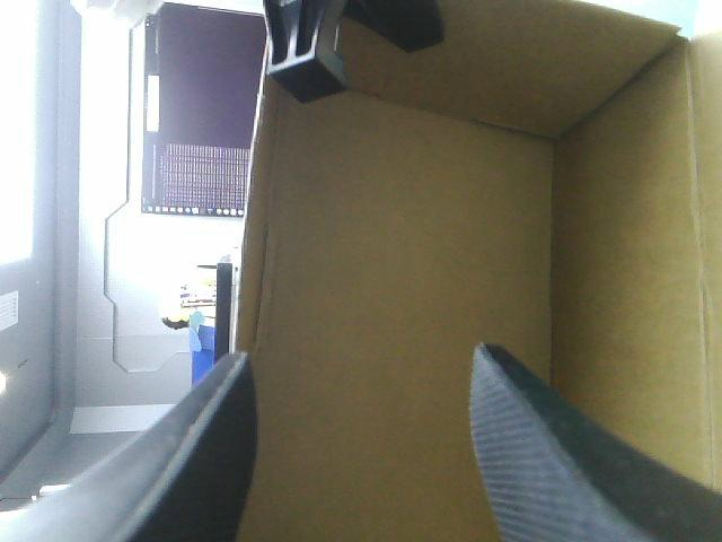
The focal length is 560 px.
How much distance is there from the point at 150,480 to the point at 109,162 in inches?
161.95

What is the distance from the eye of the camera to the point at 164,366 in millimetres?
4036

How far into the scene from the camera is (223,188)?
3991mm

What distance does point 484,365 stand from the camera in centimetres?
10.8

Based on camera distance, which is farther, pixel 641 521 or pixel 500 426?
pixel 500 426

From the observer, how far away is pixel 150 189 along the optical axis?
387.4 centimetres

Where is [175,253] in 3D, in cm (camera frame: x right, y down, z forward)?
(-128.6, 7.2, 397.2)

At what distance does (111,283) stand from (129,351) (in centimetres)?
50.5

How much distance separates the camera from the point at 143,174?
12.637 feet

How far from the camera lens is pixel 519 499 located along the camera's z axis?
0.09 meters

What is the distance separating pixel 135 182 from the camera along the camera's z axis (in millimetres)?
3858

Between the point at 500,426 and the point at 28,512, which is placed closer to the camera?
the point at 28,512

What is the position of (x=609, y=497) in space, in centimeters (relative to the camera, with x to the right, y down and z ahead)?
(2.9, 3.0, 6.5)

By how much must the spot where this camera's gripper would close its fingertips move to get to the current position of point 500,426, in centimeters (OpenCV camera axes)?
(2.4, 0.1, -2.2)

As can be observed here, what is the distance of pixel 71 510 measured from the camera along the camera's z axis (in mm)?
66

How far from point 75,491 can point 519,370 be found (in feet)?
0.24

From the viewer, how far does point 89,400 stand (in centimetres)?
396.9

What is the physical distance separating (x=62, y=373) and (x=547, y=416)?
173.93 inches

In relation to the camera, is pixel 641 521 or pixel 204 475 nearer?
pixel 641 521

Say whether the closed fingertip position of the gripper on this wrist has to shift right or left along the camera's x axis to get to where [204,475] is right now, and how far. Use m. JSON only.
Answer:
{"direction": "left", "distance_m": 0.025}

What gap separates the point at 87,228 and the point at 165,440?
4153 millimetres

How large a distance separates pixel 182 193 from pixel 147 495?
4055 millimetres

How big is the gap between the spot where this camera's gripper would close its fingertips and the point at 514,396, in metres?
0.04

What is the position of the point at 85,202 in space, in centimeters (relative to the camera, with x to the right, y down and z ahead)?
(-183.4, -27.5, 380.1)
